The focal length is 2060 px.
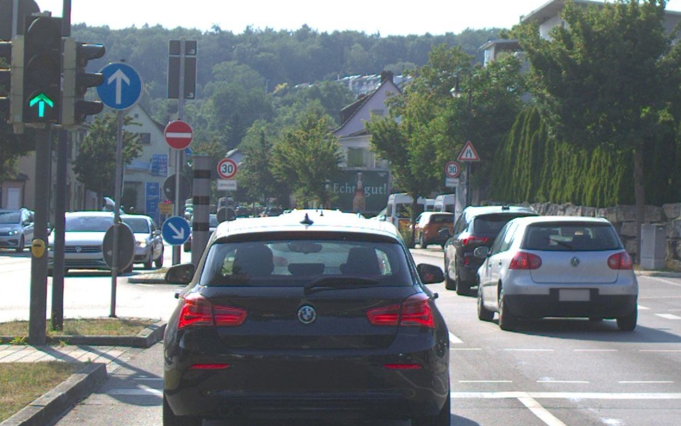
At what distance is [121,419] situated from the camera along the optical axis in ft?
48.2

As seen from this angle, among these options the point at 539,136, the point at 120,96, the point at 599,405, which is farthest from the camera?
the point at 539,136

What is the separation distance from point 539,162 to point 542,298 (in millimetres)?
46831

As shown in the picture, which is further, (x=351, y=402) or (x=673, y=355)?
(x=673, y=355)

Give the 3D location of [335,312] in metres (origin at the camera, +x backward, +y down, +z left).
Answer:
(-11.80, 0.56, 0.03)

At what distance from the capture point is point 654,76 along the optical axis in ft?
179

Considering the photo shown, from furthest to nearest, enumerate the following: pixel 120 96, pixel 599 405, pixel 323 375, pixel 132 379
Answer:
1. pixel 120 96
2. pixel 132 379
3. pixel 599 405
4. pixel 323 375

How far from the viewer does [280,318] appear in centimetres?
1177

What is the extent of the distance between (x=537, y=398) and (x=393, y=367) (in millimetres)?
5133

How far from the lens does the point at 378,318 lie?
1180cm

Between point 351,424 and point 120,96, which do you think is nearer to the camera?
point 351,424

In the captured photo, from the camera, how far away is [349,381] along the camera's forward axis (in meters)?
11.7

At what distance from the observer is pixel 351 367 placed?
11730 millimetres

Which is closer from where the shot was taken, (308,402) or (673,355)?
(308,402)

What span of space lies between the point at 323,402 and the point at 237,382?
0.50 metres

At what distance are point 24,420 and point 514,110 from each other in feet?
215

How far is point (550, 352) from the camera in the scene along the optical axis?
72.8 feet

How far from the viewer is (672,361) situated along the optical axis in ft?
68.5

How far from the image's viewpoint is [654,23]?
178 ft

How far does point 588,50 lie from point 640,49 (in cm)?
230

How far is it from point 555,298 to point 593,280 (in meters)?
0.52

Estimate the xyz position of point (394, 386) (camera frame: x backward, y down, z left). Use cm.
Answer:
(-1172, 98, -31)

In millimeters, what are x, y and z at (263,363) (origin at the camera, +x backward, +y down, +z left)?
(-11606, 846, 431)
